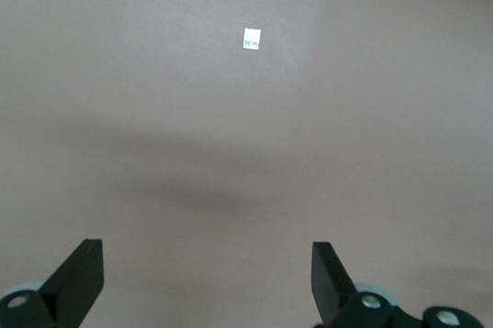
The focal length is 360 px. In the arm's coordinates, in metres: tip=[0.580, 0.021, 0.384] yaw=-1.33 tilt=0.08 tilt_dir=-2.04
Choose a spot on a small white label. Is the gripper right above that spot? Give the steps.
Small white label: pixel (251, 40)
Spot straight below the gripper: (209, 119)
Gap right in the image ≈ 0.068 m
Gap up in the image ≈ 0.118 m
Image right, in the arm's axes = (cos(yaw), sin(yaw)) = (cos(-1.33), sin(-1.33)) = (0.238, -0.971)
Image up, in the arm's axes = (-sin(yaw), cos(yaw)) = (0.971, 0.238)
Move = gap right * image right + gap up * image up = 0.068 * (0.238, -0.971) + 0.118 * (0.971, 0.238) = (0.131, -0.038) m
New position = tip + move = (0.580, 0.021) + (0.131, -0.038) = (0.711, -0.017) m
Length of the move = sqrt(0.131^2 + (-0.038)^2) = 0.136 m
Lined up (within 0.02 m)? 0.136 >= 0.02, so no
